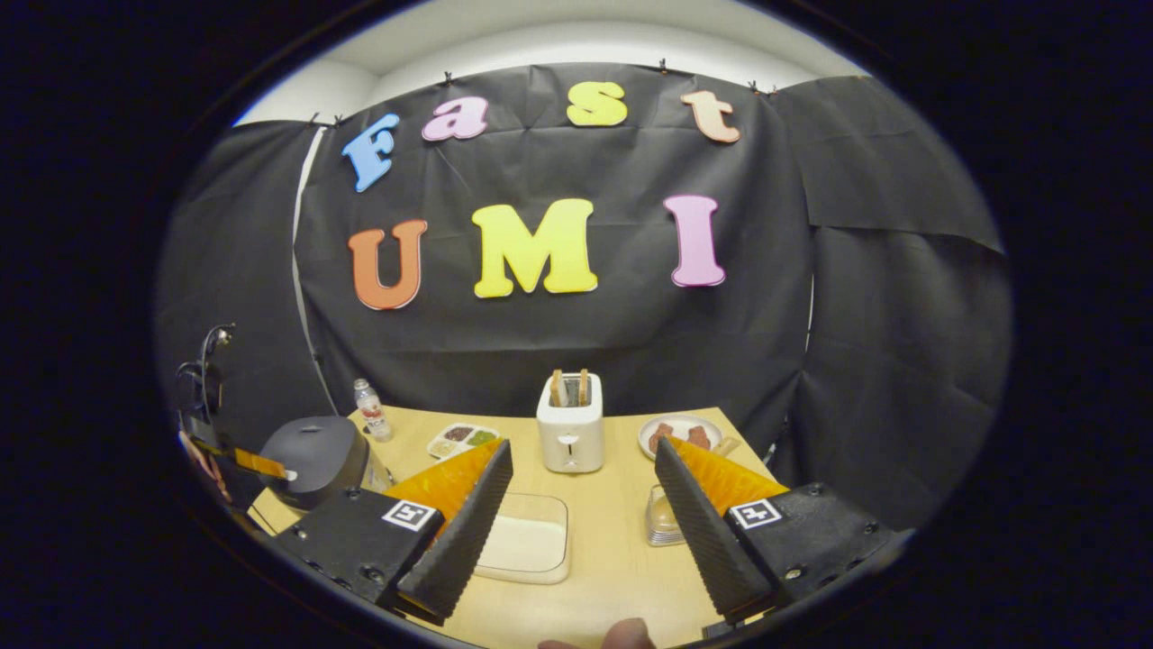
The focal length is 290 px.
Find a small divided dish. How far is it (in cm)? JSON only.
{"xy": [462, 435], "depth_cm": 65.8}
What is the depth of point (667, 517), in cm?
32.6
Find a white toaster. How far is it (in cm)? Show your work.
Pixel: (570, 425)
Endpoints: (538, 424), (602, 422)
Apparent size = √((602 − 538)² + (424 − 422)²) = 64 px
Real size ≈ 11.9 cm
Distance from the camera = focal length × real size / apparent size = 290 × 11.9 / 64 = 53.9 cm
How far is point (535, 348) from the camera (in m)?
0.855
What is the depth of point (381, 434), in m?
0.590
